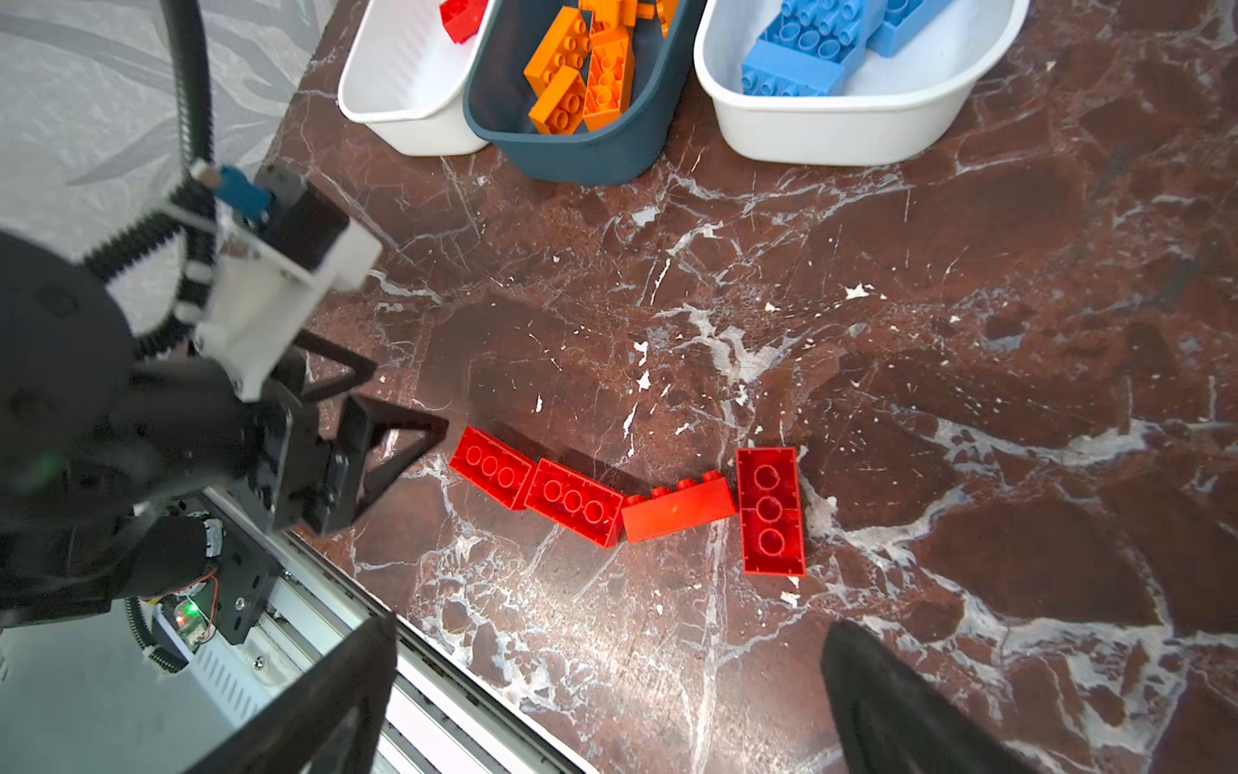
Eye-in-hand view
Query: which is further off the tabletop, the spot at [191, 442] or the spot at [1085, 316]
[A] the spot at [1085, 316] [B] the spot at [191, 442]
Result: [B] the spot at [191, 442]
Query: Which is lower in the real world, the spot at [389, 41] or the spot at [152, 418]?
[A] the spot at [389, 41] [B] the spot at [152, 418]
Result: [A] the spot at [389, 41]
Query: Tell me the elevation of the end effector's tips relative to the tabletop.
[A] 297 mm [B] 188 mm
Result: [B] 188 mm
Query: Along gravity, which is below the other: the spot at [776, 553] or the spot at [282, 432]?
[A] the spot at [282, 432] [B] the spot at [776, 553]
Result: [B] the spot at [776, 553]
